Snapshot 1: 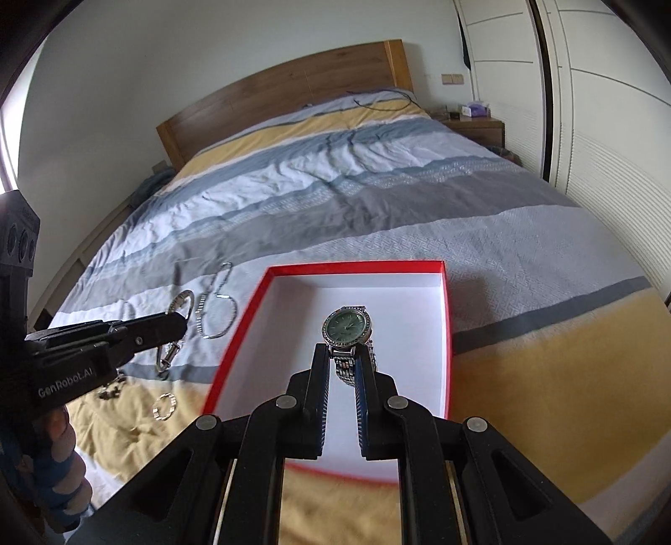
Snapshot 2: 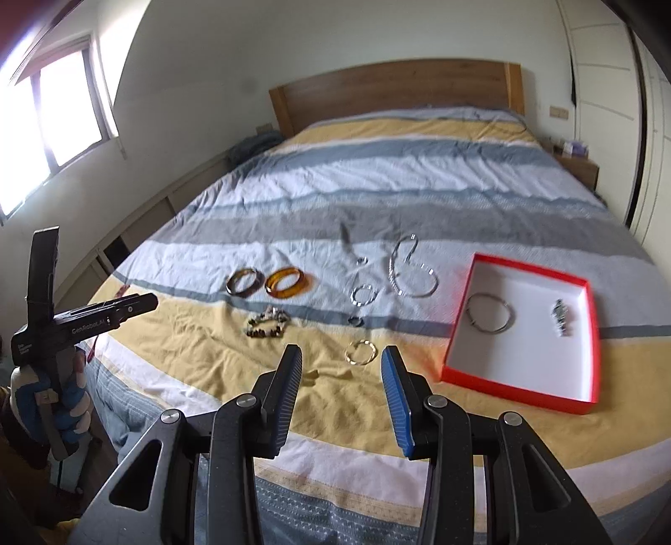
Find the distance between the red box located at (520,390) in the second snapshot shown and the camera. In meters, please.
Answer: ~0.202 metres
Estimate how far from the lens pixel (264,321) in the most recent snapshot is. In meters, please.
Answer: ~0.397 metres
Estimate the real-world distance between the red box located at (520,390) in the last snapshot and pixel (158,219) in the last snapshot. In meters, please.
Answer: ~1.896 metres
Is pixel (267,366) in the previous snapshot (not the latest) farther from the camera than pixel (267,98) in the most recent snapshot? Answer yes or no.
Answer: no
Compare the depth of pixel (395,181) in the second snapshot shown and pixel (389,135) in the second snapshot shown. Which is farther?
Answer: pixel (389,135) in the second snapshot shown
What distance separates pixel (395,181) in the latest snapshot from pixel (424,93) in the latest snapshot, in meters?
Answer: ~1.197 metres
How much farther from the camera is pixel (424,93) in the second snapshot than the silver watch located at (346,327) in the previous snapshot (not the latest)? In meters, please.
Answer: 1.163 metres
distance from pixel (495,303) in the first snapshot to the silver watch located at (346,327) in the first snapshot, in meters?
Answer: ~0.179 metres
